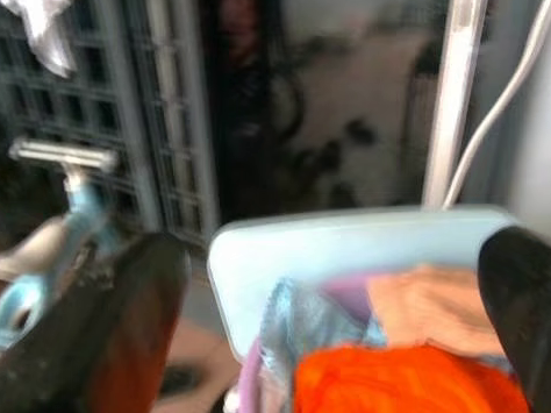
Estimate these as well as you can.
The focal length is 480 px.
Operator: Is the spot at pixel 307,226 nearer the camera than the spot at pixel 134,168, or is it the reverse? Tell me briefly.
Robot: The spot at pixel 307,226 is in front.
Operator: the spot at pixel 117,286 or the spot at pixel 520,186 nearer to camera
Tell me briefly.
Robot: The spot at pixel 117,286 is the nearer one.
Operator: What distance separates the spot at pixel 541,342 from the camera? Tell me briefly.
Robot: 3.0 inches.
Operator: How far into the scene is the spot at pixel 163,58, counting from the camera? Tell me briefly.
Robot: It's about 46.2 inches away.
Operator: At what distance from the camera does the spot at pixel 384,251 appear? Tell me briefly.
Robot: It's 22.6 inches away.
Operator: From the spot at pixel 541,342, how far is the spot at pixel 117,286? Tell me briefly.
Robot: ~2.7 inches
